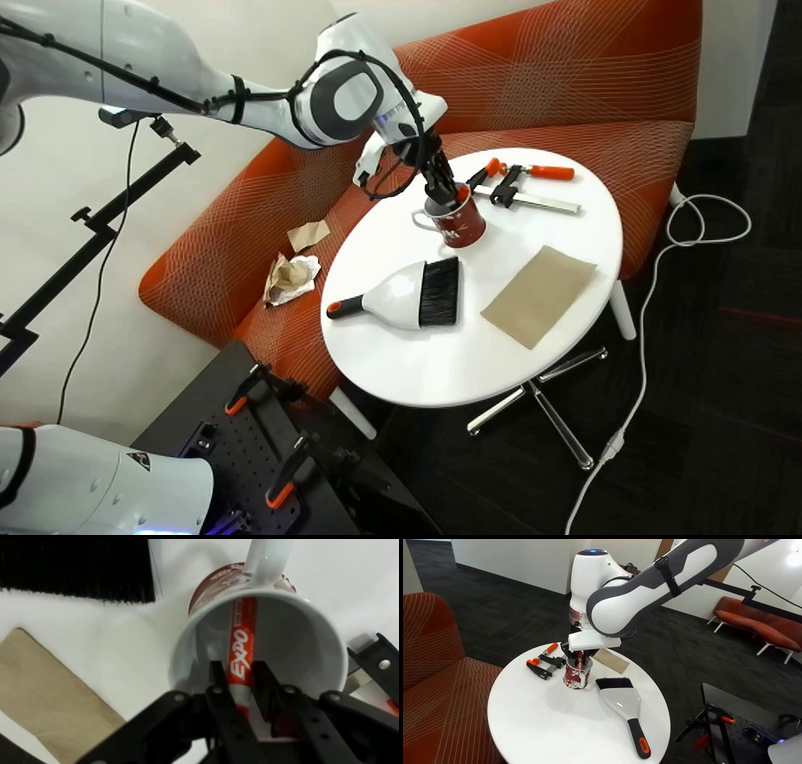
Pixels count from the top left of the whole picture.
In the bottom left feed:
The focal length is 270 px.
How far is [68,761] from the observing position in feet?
0.994

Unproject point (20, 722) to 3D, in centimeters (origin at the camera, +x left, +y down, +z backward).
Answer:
(19.9, 7.9, -28.8)

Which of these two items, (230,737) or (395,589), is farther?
(395,589)

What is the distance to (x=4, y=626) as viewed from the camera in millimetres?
236

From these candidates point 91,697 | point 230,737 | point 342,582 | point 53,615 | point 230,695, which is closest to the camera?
point 230,737

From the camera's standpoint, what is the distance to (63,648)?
0.793 ft

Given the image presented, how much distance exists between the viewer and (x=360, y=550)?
19.1 cm

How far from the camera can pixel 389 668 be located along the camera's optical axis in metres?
0.213

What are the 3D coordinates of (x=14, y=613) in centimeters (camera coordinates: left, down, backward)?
(16.4, -3.4, -22.9)

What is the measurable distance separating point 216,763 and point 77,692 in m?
0.218

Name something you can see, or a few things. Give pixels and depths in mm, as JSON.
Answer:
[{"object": "slim red marker", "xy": [241, 643], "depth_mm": 158}]

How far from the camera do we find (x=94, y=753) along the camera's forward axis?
0.086m

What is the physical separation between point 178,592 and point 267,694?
11.2cm

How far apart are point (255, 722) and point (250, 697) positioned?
1.4 cm

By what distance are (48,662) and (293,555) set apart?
233mm

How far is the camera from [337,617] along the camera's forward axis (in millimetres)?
214

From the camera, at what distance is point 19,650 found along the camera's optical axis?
0.246m

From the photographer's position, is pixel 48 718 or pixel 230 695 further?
pixel 48 718
